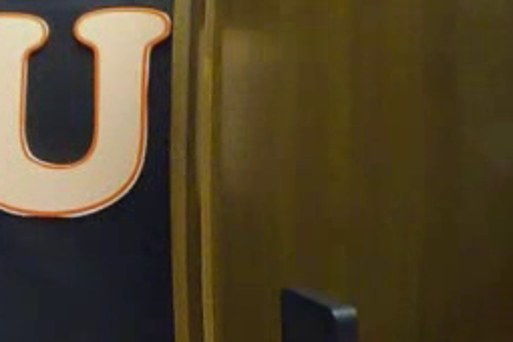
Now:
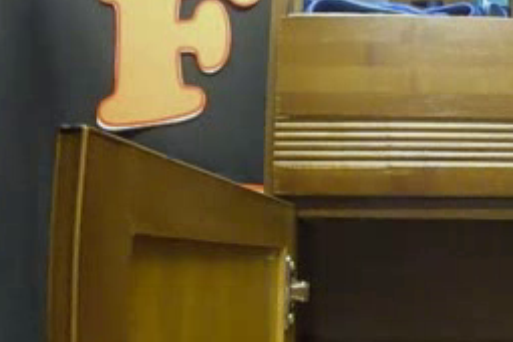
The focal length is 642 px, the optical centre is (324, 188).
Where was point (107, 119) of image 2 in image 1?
out of view
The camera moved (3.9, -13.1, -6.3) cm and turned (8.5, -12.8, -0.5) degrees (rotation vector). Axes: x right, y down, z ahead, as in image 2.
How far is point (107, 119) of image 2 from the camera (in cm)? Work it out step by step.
In image 1: out of view, so can't triangulate
Depth by eye ≈ 98.5 cm
